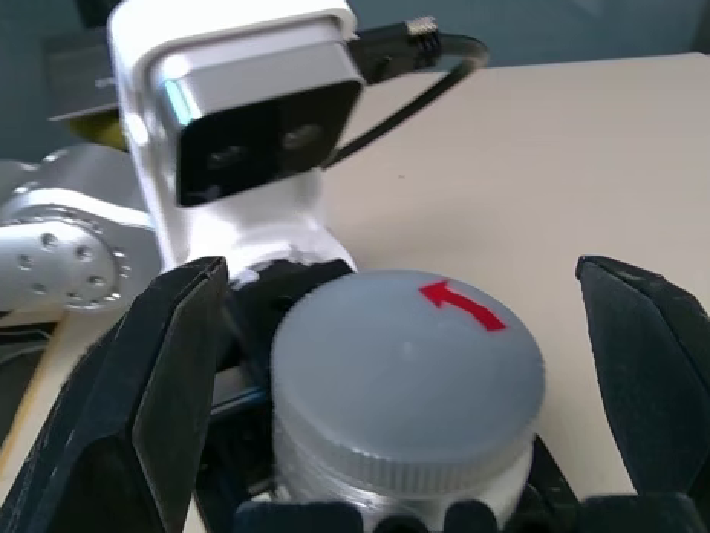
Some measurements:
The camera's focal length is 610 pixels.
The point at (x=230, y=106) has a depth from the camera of 118 mm.
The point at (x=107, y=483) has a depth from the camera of 75 mm.
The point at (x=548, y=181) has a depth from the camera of 486 mm.
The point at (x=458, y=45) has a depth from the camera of 168 mm.
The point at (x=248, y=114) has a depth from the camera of 123 mm.
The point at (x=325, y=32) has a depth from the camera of 131 mm.
